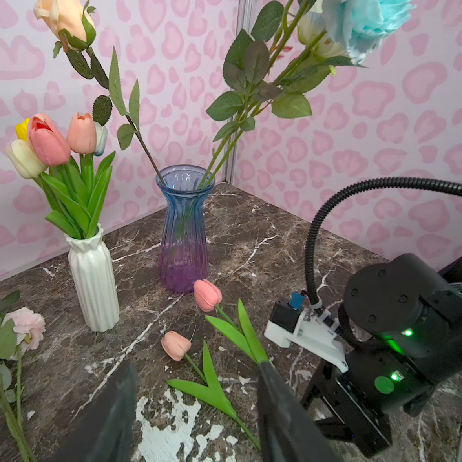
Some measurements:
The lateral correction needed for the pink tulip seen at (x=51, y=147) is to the left.
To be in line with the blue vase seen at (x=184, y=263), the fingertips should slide 2.1 centimeters left.
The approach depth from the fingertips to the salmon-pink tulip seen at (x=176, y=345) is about 22.4 centimeters.
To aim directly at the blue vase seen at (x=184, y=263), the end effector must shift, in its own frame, down.
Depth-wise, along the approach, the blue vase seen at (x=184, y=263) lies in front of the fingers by 35.1 centimeters.
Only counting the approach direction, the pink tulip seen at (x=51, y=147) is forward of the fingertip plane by 20.4 centimeters.
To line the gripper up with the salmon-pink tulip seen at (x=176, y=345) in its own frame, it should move 2.9 centimeters left and 25.2 centimeters down.
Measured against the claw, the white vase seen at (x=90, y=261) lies left.
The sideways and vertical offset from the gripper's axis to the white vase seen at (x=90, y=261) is 15.1 centimeters left and 12.6 centimeters down.
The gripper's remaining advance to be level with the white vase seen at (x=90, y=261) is 25.4 centimeters.
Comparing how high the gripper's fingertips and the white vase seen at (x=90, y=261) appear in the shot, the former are lower.
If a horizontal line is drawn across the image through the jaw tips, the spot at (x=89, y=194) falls above it.
